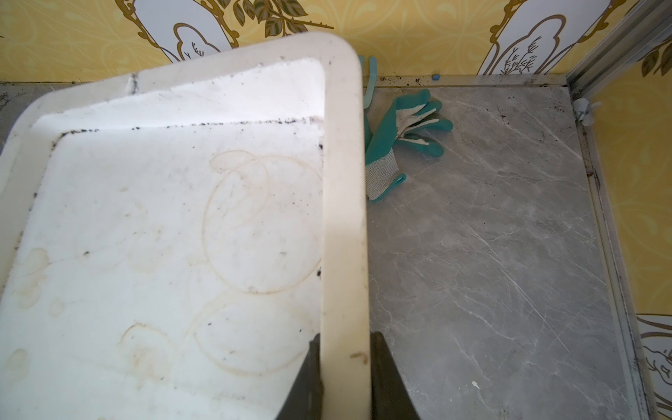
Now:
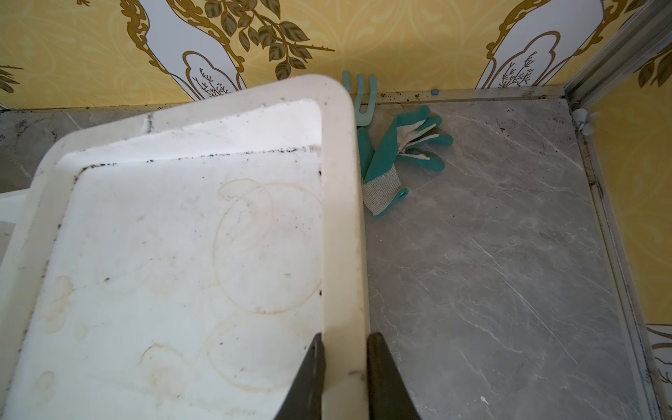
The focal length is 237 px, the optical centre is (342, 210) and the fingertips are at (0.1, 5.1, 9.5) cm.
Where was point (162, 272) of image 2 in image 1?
[147, 247]
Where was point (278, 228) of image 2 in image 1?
[273, 203]
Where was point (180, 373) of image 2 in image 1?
[165, 354]
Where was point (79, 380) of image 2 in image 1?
[51, 356]
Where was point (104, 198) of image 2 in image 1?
[84, 166]
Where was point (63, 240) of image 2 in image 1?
[39, 210]
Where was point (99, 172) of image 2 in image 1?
[80, 138]
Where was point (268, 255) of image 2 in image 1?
[262, 232]
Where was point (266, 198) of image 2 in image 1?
[261, 171]
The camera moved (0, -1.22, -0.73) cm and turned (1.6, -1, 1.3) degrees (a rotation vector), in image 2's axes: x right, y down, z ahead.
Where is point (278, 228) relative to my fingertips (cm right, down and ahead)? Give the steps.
In image 1: (273, 203)
Lens distortion: small, but non-square pixels can throw off triangulation
Depth by eye ≈ 13.3 cm
Right of the camera = (x - centre x) · depth / focal length = (278 - 342) · 13.3 / 237 = -3.6 cm
Down from the camera = (y - centre y) · depth / focal length = (228 - 210) · 13.3 / 237 = 1.0 cm
From the fingertips = (right, down, depth) - fingertips = (-3.6, 1.0, 13.3) - (0.1, 5.1, 9.5) = (-3.7, -4.1, 3.8) cm
Is that point where the fingertips would close? no
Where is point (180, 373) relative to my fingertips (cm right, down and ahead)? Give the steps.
In image 1: (165, 354)
Lens distortion: small, but non-square pixels can throw off triangulation
Depth by eye ≈ 12.0 cm
Right of the camera ≈ -8.3 cm
Down from the camera ≈ 7.7 cm
From the fingertips = (right, down, depth) - fingertips = (-8.3, 7.7, 12.0) - (0.1, 5.1, 9.5) = (-8.4, 2.6, 2.5) cm
Is that point where the fingertips would close? no
